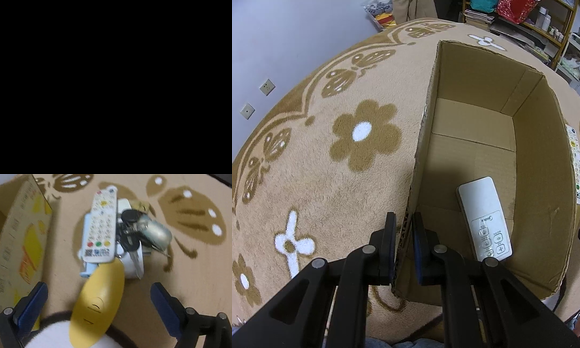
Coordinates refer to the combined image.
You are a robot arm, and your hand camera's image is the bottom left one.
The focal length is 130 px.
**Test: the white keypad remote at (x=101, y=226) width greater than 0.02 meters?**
yes

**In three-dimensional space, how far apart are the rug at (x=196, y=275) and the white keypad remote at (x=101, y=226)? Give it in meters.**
0.166 meters

